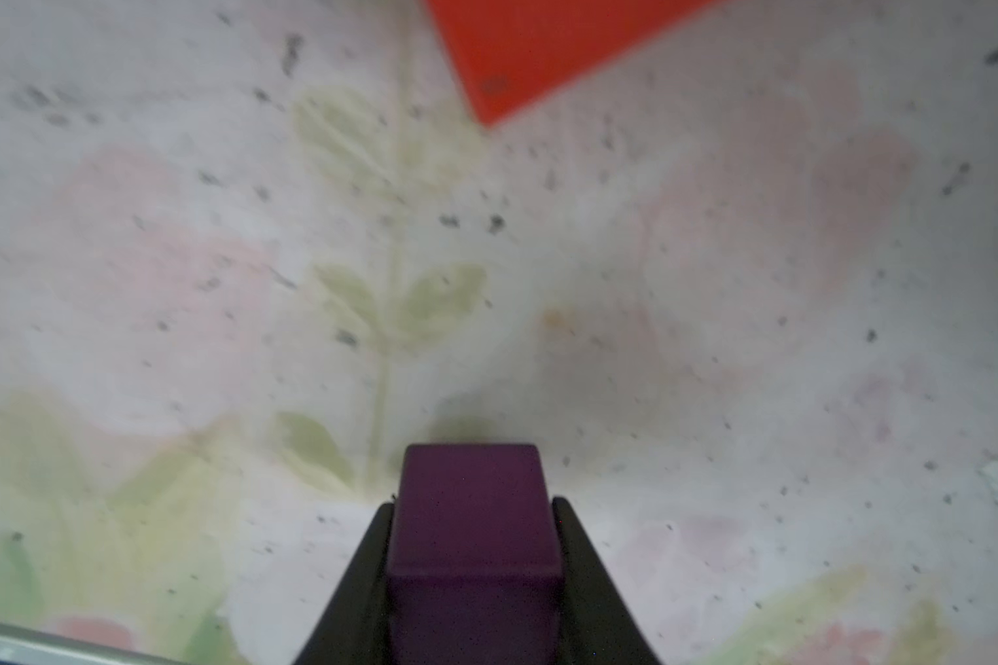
How far would my fingertips travel in a straight line to get to the purple cube at (472, 550)?
Answer: 2.0 cm
